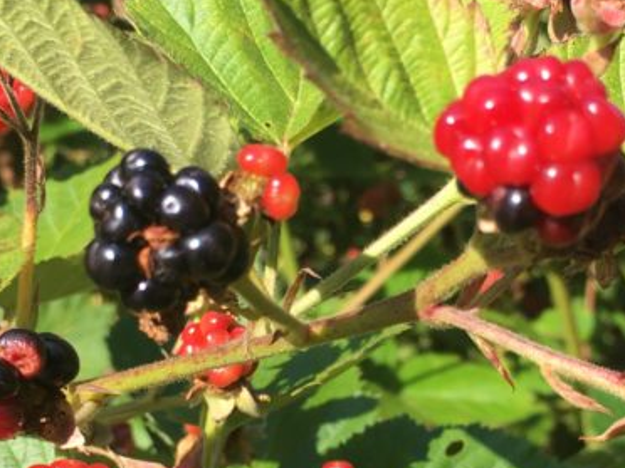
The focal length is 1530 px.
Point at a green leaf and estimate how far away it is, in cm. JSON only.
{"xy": [47, 42], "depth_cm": 18.1}
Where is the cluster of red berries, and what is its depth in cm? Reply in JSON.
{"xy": [538, 146], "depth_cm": 15.2}
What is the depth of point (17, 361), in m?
0.19
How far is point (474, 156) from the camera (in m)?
0.15
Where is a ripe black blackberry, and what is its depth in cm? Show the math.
Pixel: (162, 234)
Opposite edges: (110, 171), (207, 287)
Span in the image = sqrt((207 - 110)^2 + (287 - 171)^2) = 151 px
Physical span: about 1.7 cm
Depth = focal length * physical span / span in the image = 1530 * 1.7 / 151 = 17.2 cm
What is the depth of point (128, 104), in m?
0.19
